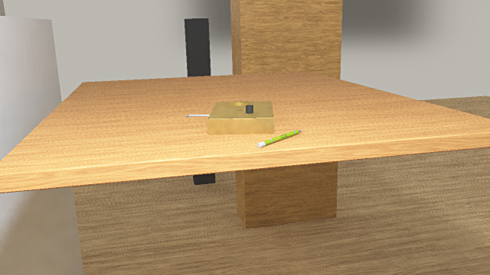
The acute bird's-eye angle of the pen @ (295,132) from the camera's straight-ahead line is 40°.
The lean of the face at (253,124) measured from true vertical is 0°.
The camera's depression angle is 14°.
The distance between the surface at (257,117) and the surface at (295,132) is 7.8 centimeters.
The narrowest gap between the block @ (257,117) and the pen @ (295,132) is 3.4 centimeters.
